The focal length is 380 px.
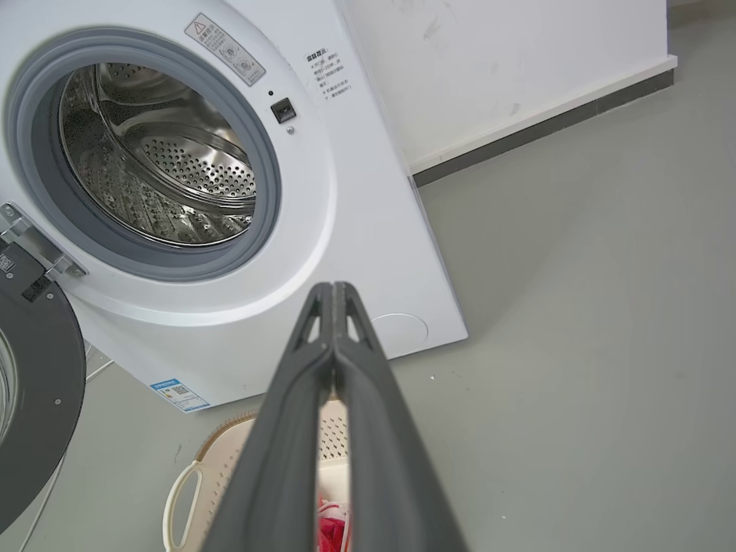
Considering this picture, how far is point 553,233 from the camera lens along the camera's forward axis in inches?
31.48

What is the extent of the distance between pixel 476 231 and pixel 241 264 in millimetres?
557

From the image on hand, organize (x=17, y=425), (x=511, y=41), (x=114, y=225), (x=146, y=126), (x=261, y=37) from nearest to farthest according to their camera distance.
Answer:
(x=261, y=37) → (x=17, y=425) → (x=114, y=225) → (x=146, y=126) → (x=511, y=41)

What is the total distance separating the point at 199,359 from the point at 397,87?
776 millimetres

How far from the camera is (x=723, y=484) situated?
1.443ft

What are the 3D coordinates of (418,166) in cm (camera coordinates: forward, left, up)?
(106.6, -13.6, 30.0)

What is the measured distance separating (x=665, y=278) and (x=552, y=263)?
0.555 feet

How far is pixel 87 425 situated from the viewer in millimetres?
958

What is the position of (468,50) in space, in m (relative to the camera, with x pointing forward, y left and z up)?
(0.904, -0.230, 0.526)

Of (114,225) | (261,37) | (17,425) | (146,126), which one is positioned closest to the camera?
(261,37)

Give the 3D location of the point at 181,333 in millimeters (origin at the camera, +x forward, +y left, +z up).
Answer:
(616, 317, -98)

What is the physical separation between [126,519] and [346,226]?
732 millimetres

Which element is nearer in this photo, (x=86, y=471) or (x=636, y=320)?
(x=636, y=320)

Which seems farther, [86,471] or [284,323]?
[86,471]

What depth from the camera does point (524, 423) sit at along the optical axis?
0.567m

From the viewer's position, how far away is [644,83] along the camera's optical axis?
0.981m

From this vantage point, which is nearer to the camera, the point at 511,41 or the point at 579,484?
the point at 579,484

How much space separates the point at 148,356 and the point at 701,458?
0.809 meters

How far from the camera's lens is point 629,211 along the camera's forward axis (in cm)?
76.5

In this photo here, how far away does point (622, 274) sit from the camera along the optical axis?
0.677 meters

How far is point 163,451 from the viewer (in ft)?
2.550

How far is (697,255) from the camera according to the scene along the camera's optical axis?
0.649 m

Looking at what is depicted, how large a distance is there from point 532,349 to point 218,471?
528 mm
